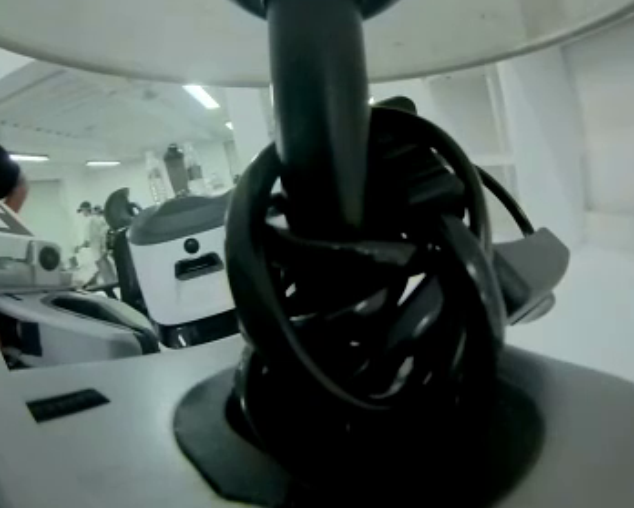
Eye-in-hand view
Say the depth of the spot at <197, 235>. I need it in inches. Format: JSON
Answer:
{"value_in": 36.7}
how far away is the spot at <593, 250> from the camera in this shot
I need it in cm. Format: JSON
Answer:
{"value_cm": 45.3}
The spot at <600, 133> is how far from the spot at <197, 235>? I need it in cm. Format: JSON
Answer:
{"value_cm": 118.1}
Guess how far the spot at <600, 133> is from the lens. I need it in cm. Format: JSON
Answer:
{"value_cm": 37.0}
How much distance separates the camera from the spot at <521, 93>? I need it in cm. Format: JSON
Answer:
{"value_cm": 36.4}
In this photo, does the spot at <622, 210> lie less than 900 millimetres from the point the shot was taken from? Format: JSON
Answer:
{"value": true}
